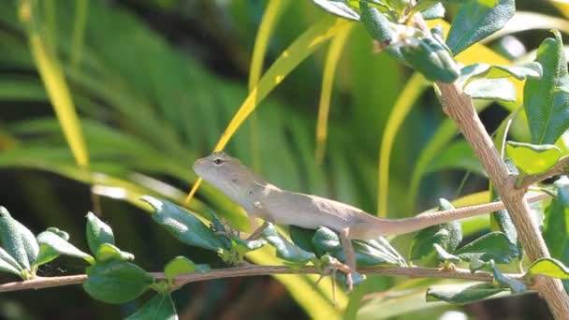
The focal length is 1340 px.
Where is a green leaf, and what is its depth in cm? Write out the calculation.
Position in the image: (359, 247)
Edges: (313, 240), (404, 261)
Size in pixels = sqrt((404 - 313)**2 + (261 - 240)**2) = 93 px
Real size ~ 4.2 cm
Depth = focal length * real size / size in pixels = 1340 * 4.2 / 93 = 60.5 cm
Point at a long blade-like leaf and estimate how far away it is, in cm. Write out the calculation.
Position in the image: (278, 75)
Edges: (184, 202), (330, 19)
Size in pixels = sqrt((330 - 184)**2 + (202 - 19)**2) = 234 px
Real size ~ 12.0 cm
Depth = focal length * real size / size in pixels = 1340 * 12.0 / 234 = 68.7 cm
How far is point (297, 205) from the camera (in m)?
0.76
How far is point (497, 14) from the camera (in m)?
0.59
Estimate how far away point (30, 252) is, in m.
0.58
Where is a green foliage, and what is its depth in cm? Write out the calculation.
Position in the image: (182, 225)
Edges: (142, 197), (221, 247)
Size in pixels = sqrt((221 - 142)**2 + (247 - 197)**2) = 93 px
Real size ~ 4.0 cm
Depth = focal length * real size / size in pixels = 1340 * 4.0 / 93 = 57.6 cm
